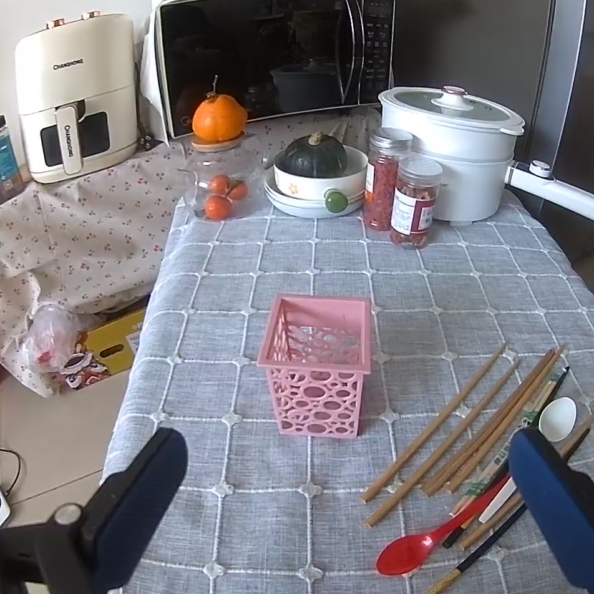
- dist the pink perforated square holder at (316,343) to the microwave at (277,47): 54.3 cm.
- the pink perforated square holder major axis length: 11.8 cm.
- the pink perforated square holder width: 7.7 cm.
